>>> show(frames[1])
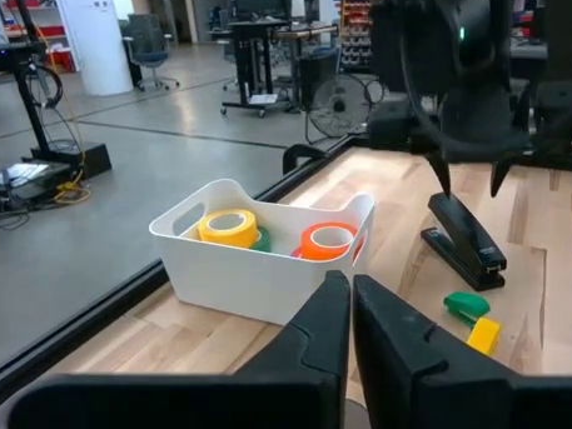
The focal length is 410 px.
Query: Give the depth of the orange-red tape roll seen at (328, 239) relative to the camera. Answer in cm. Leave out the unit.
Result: 40.6
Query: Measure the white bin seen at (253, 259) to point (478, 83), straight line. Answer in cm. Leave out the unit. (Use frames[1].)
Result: 21.9
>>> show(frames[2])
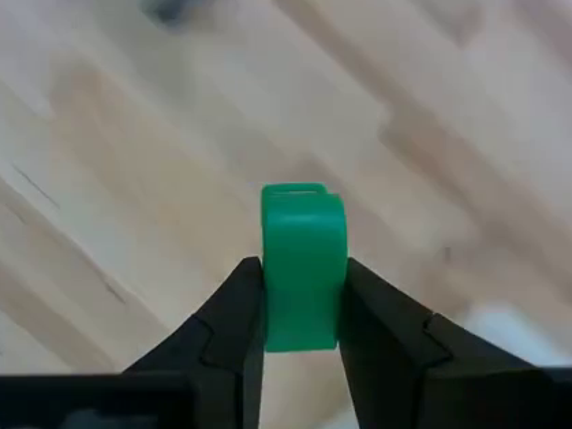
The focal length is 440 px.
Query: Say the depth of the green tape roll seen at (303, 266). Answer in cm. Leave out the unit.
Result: 9.5
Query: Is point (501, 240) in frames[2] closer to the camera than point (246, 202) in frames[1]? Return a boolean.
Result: true
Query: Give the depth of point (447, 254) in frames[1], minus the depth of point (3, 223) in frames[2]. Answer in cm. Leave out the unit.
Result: 16.9
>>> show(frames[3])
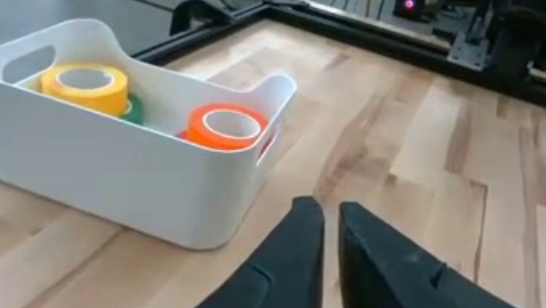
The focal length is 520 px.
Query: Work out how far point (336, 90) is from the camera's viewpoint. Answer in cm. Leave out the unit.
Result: 60.7
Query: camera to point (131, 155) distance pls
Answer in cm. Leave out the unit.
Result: 30.5
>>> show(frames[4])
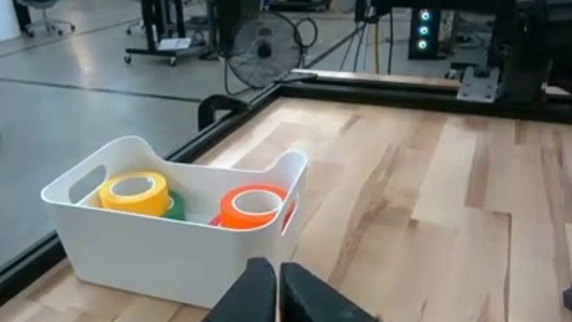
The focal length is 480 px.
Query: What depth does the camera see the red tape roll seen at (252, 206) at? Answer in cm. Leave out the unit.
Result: 40.4
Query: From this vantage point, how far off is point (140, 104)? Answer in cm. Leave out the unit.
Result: 339.1
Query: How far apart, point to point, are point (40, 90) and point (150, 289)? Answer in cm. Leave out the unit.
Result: 395.8
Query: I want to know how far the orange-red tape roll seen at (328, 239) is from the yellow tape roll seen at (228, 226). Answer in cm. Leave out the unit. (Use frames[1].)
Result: 11.7
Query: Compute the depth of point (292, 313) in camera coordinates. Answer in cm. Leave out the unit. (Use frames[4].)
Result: 8.7
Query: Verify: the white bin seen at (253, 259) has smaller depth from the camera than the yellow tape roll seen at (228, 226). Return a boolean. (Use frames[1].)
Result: true
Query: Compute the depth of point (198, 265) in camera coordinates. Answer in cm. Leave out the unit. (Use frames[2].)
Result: 25.9
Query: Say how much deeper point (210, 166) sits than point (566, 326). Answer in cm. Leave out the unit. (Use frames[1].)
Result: 285.9
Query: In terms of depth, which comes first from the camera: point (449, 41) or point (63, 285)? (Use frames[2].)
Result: point (449, 41)
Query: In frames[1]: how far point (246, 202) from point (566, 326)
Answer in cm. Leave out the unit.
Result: 34.6
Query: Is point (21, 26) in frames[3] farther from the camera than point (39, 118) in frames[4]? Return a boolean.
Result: false
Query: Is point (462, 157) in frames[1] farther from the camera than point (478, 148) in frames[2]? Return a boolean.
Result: true
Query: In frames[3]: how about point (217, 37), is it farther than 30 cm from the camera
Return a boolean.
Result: true
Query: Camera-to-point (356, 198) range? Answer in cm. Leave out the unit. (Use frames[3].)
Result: 42.1
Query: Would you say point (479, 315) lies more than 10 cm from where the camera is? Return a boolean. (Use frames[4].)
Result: true
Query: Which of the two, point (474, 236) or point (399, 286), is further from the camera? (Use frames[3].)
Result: point (474, 236)
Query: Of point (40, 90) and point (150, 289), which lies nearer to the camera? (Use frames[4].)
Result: point (150, 289)
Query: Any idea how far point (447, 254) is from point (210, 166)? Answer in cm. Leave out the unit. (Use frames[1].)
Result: 289.2
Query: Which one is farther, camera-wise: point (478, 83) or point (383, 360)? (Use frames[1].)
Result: point (478, 83)
